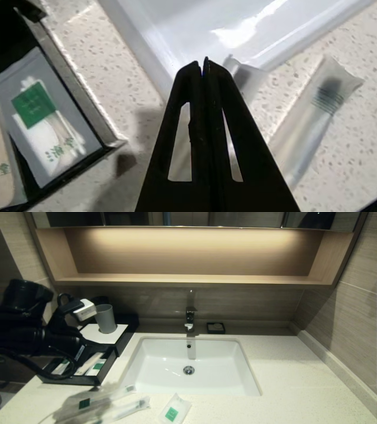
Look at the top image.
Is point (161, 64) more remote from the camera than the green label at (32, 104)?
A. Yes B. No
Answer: A.
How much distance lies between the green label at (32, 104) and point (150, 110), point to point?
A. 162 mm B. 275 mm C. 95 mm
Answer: C.
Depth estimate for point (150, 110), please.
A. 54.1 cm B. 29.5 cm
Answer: B.
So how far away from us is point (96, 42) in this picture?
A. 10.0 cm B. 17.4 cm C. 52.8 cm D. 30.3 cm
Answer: D.
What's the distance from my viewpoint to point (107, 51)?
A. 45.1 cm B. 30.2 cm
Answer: B.
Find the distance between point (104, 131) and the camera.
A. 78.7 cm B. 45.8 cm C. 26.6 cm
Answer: C.
